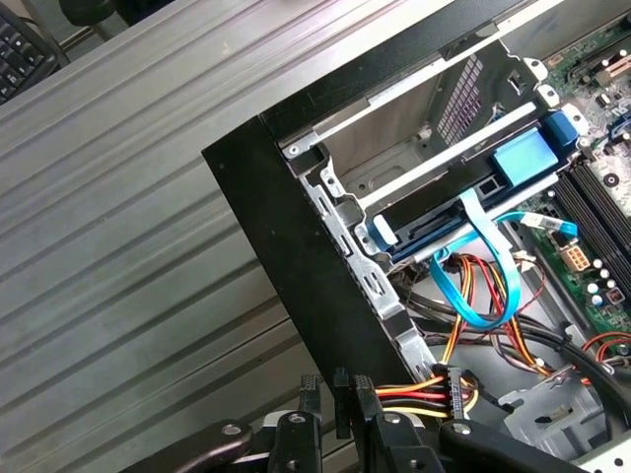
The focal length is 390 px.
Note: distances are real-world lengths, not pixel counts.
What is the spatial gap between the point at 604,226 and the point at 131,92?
1.520ft

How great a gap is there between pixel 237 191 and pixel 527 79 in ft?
0.54

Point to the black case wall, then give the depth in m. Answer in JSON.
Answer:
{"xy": [296, 227], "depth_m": 0.188}

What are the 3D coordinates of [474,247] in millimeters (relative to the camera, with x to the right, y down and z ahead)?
(138, 5, 337)

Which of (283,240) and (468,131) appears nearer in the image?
(283,240)

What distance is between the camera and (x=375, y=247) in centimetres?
19.8

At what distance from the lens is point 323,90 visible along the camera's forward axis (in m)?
0.20

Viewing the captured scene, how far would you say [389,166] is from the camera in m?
0.36

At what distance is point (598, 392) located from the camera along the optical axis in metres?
0.25

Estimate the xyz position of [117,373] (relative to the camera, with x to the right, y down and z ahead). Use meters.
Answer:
(-0.187, 0.125, 0.365)

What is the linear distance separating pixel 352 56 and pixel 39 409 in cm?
45.8

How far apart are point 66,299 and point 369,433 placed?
37.6 centimetres

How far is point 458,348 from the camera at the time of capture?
0.33 meters

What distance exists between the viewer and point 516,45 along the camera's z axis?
291mm

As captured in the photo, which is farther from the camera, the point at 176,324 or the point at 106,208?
the point at 106,208

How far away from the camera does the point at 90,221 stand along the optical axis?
0.39 meters

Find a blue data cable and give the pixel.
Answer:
(483,261)

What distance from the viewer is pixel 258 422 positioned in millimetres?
345

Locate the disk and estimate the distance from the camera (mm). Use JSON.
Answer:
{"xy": [434, 235], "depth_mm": 205}

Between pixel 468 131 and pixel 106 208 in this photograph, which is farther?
pixel 106 208
